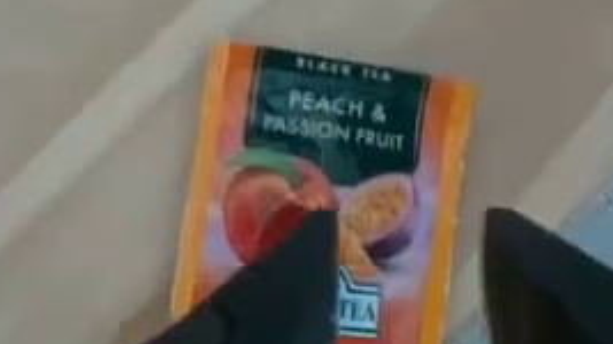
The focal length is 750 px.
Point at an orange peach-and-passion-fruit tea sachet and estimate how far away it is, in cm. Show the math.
Location: (331, 134)
Endpoints: (190, 195), (453, 237)
Size in the image = √((453 - 190)² + (237 - 195)²) = 266 px
True size ≈ 6.4 cm
Distance = focal length · true size / size in the image = 750 · 6.4 / 266 = 18.0 cm
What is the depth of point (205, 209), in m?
0.175
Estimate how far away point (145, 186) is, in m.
0.174
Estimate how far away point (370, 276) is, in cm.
17.9
